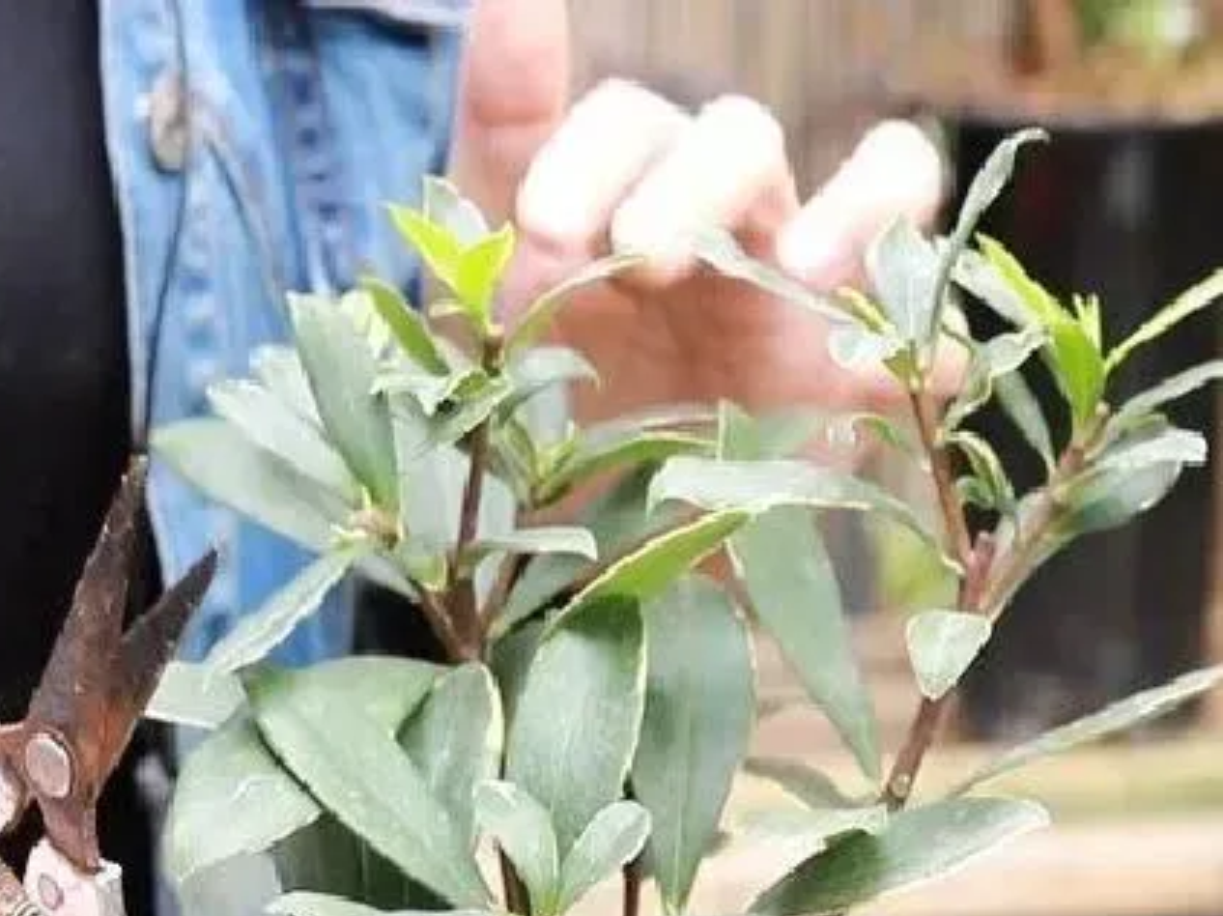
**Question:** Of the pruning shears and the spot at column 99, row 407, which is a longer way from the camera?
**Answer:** spot at column 99, row 407

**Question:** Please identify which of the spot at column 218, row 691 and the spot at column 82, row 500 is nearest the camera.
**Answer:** spot at column 218, row 691

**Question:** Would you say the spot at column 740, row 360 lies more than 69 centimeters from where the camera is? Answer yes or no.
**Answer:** Yes

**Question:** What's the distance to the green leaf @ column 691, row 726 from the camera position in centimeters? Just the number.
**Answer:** 79.0

